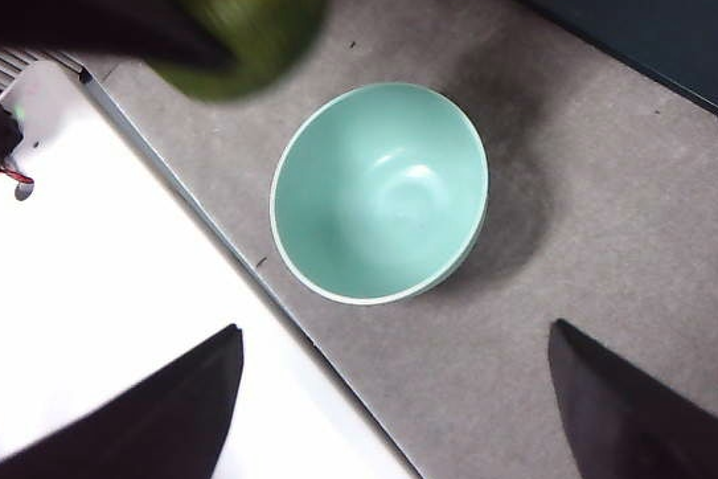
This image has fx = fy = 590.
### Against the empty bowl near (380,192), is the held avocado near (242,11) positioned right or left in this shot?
left

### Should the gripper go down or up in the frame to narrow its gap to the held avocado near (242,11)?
up

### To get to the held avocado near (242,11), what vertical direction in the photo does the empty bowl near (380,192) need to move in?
up

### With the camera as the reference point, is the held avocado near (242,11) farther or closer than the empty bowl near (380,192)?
closer

